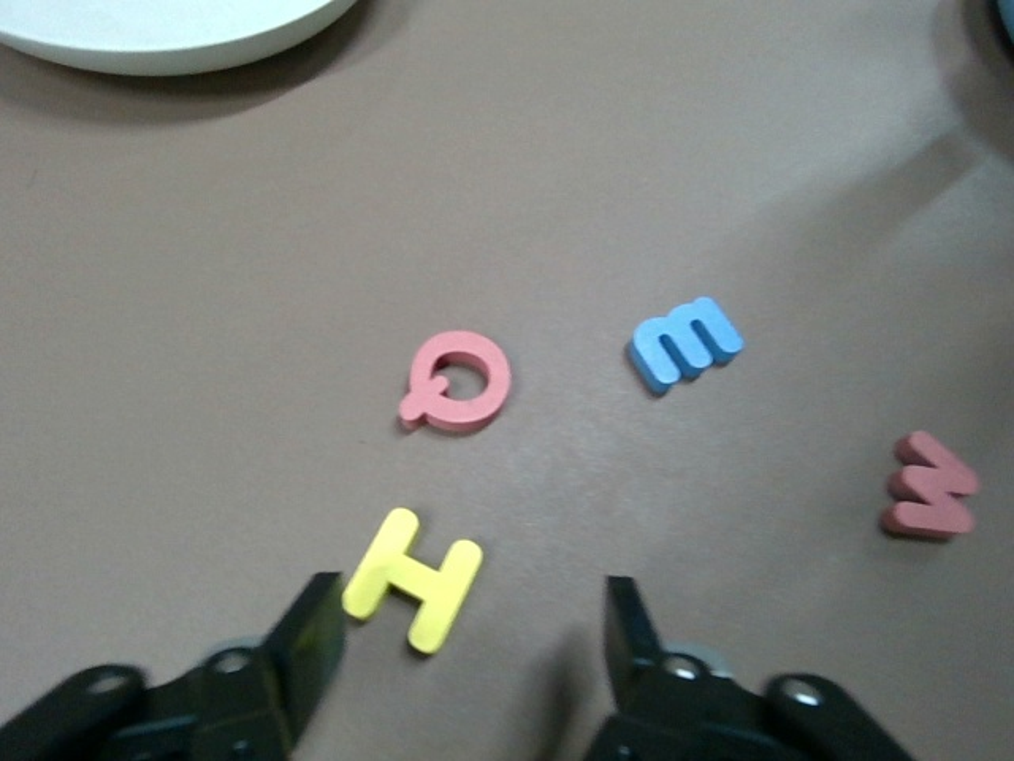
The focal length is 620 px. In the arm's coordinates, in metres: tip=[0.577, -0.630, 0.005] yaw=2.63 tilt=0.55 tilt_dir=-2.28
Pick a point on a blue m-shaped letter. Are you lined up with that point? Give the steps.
Blue m-shaped letter: at (674, 347)
Where the gripper would land: (472, 622)
Error right in the picture ~ 0.068 m
Error up in the picture ~ 0.087 m
Picture right, in the arm's axes = (cos(yaw), sin(yaw)) = (cos(2.63), sin(2.63)) = (-0.872, 0.490)
Picture up, in the arm's axes = (-sin(yaw), cos(yaw)) = (-0.490, -0.872)
Move = error right * picture right + error up * picture up = 0.068 * (-0.872, 0.490) + 0.087 * (-0.490, -0.872) = (-0.102, -0.043) m
Target = tip + move = (0.577, -0.630) + (-0.102, -0.043) = (0.475, -0.673) m
Distance to move = sqrt((-0.102)**2 + (-0.043)**2) = 0.111 m
Lined up (within 0.02 m)? 0.111 >= 0.02, so no
